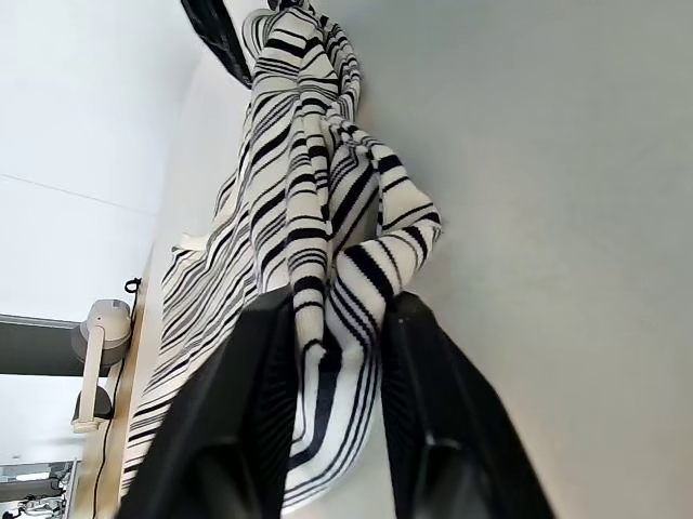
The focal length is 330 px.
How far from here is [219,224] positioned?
10.67 inches

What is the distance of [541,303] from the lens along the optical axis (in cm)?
9.0

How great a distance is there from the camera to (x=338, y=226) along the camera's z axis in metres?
0.11

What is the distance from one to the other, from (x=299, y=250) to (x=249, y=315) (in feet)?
0.09

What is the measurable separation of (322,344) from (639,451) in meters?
0.08

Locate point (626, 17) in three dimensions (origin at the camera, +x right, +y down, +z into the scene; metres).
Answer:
(0.083, -0.077, 0.095)

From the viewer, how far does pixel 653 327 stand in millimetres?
76

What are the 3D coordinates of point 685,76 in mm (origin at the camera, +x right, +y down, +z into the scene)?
(87, -52, 82)

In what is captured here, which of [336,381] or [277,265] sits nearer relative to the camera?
[336,381]

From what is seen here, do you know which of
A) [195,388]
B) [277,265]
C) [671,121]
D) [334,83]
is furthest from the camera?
[334,83]

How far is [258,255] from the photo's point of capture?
0.14 meters

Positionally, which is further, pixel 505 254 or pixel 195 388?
pixel 505 254

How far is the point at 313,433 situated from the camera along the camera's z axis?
8.9 cm

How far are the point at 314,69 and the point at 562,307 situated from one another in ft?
0.54

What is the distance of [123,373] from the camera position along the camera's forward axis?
63.9 cm

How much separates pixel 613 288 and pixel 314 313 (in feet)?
0.25

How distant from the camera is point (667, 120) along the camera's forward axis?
0.08m

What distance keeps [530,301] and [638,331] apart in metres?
0.02

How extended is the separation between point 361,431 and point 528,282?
0.06 metres

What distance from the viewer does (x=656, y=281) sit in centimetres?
7.8

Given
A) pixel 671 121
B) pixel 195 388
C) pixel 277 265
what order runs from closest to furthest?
pixel 195 388 < pixel 671 121 < pixel 277 265

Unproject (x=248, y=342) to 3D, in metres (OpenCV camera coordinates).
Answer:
(-0.020, 0.013, 0.066)

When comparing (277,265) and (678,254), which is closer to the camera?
(678,254)
